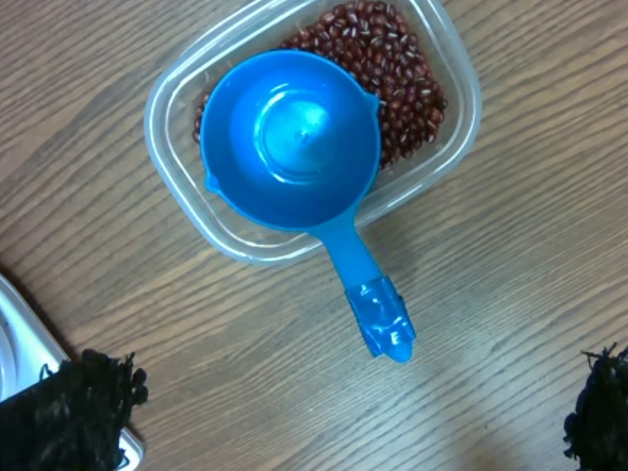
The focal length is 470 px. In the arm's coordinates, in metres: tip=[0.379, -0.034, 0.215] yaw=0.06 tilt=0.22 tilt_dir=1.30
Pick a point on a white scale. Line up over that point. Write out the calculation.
White scale: pixel (36, 349)
Where the gripper would land: (340, 215)
Error right in the image ~ -0.197 m
Error up in the image ~ -0.102 m
Image right, in the arm's axes = (cos(yaw), sin(yaw)) = (cos(0.06), sin(0.06)) = (0.998, 0.060)
Image up, in the arm's axes = (-sin(yaw), cos(yaw)) = (-0.060, 0.998)
Move = error right * image right + error up * image up = -0.197 * (0.998, 0.060) + (-0.102) * (-0.060, 0.998) = (-0.190, -0.114) m
Goal = tip + move = (0.379, -0.034) + (-0.190, -0.114) = (0.189, -0.148) m
Length of the move = sqrt((-0.190)**2 + (-0.114)**2) = 0.222 m
Lined up before the move (within 0.02 m)? 0.222 >= 0.02, so no
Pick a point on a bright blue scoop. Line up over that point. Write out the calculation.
Bright blue scoop: pixel (292, 128)
Where the gripper would land: (340, 215)
Error right in the image ~ -0.027 m
Error up in the image ~ 0.040 m
Image right, in the arm's axes = (cos(yaw), sin(yaw)) = (cos(0.06), sin(0.06)) = (0.998, 0.060)
Image up, in the arm's axes = (-sin(yaw), cos(yaw)) = (-0.060, 0.998)
Move = error right * image right + error up * image up = -0.027 * (0.998, 0.060) + 0.040 * (-0.060, 0.998) = (-0.029, 0.038) m
Goal = tip + move = (0.379, -0.034) + (-0.029, 0.038) = (0.350, 0.004) m
Length of the move = sqrt((-0.029)**2 + 0.038**2) = 0.048 m
Lined up before the move (within 0.02 m)? 0.048 >= 0.02, so no
